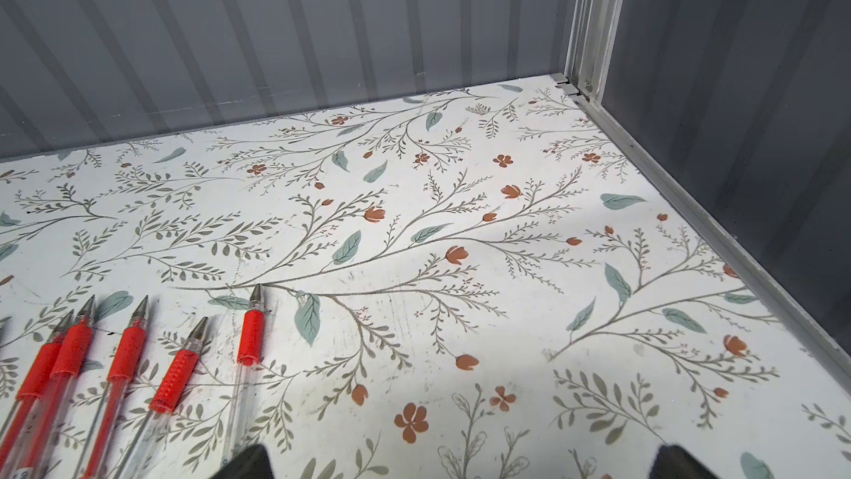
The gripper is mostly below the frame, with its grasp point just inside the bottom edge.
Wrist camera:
In the left-right direction, the bared red gel pen @ (60,380) is displaced from the claw by 21.5 cm left.
